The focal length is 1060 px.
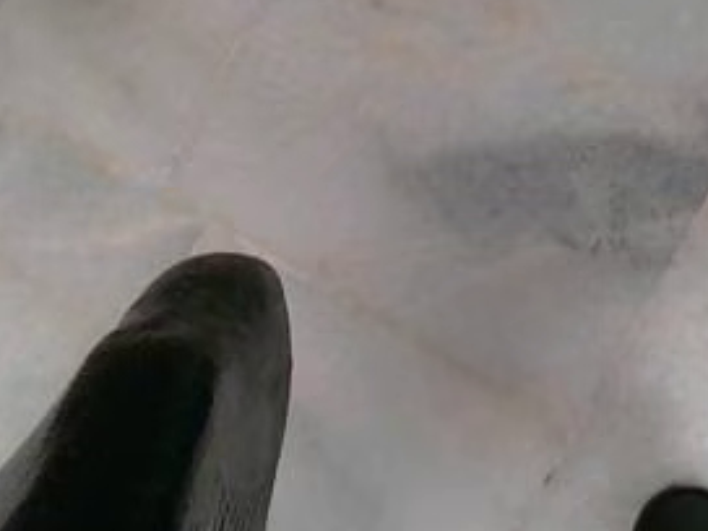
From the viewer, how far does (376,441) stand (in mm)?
660

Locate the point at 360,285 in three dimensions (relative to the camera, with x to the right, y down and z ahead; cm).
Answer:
(0.5, 1.3, 67.5)

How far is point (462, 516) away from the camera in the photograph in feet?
2.098

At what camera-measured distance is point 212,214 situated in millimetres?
712

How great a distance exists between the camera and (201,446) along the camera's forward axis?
0.069m

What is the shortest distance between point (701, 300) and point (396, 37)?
258 millimetres

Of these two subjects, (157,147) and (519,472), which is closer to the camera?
(519,472)

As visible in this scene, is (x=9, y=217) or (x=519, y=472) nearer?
(x=519, y=472)

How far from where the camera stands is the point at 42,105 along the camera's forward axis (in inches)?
29.94

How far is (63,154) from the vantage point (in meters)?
0.750

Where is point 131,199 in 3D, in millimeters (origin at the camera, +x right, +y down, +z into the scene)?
(-152, -46, 730)

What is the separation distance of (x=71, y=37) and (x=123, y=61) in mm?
48

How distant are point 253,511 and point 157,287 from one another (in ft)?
0.069

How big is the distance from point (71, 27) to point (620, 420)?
0.471 m

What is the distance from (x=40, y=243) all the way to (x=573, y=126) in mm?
376

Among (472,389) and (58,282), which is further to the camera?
(58,282)

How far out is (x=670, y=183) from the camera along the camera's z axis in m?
0.627

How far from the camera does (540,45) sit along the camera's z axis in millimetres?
661

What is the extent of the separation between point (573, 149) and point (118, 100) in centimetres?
32.1

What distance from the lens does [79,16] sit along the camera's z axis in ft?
2.502

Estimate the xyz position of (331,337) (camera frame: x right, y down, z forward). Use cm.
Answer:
(-1.3, 4.6, 67.7)
